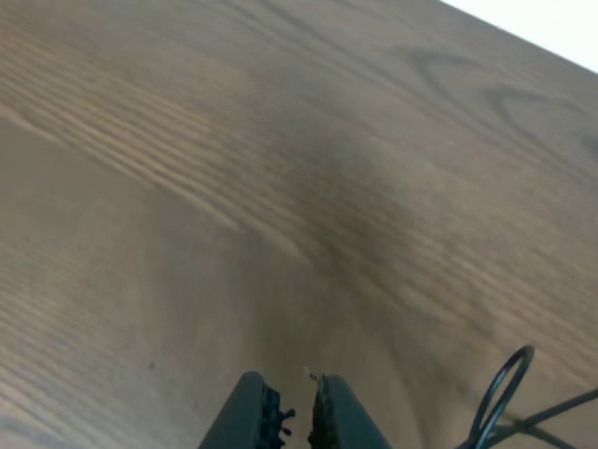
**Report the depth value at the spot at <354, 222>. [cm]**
I'd say 42.9cm.

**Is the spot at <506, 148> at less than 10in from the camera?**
No.

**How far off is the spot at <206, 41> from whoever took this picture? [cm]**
48.3cm.

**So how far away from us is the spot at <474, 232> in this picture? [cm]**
The depth is 44.6cm.

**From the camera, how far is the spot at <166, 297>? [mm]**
Close to 375mm.

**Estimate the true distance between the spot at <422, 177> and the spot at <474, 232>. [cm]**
About 6.4cm.

